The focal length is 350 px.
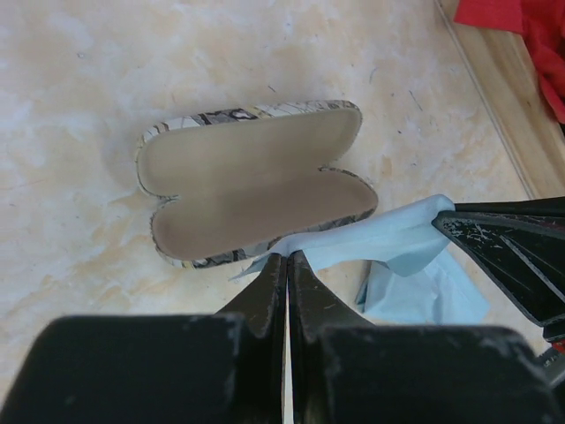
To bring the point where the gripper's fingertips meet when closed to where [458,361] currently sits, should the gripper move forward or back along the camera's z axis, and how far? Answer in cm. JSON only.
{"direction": "back", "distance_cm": 11.7}

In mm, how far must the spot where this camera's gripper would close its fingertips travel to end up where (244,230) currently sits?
76

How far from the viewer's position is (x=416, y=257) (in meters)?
0.216

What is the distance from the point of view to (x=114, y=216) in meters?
0.220

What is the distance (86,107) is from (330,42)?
0.645ft

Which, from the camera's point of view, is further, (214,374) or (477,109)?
(477,109)

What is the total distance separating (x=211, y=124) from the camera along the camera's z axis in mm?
194

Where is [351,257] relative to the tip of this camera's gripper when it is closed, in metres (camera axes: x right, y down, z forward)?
(0.034, 0.005, 0.035)

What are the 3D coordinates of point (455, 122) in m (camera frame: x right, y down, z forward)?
(0.177, -0.094, 0.359)

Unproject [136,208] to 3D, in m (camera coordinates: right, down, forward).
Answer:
(-0.099, -0.002, 0.225)

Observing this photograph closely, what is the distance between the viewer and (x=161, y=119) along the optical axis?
23.3cm

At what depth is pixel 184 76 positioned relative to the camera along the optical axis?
0.239m

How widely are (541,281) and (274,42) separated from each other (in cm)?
24.1

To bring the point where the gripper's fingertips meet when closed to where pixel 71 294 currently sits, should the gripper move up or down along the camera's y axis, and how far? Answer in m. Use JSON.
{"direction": "down", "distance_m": 0.031}

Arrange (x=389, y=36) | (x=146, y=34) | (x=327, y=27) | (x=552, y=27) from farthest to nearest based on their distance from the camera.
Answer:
(x=552, y=27) > (x=389, y=36) > (x=327, y=27) > (x=146, y=34)

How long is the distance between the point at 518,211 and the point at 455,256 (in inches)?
7.35

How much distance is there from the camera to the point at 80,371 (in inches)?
1.22

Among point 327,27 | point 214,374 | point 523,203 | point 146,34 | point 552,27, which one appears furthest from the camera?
point 552,27

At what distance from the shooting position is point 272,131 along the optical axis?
9.15 inches

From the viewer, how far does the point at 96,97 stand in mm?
216

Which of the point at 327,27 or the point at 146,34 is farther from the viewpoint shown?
the point at 327,27

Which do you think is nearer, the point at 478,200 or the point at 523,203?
the point at 523,203

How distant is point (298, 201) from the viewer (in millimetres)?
246

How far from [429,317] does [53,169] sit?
1.075 feet

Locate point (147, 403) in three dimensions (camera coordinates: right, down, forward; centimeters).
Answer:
(-1.2, 1.6, 2.9)

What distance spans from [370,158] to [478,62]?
17.0 cm

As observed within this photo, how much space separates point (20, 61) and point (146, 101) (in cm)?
6.9
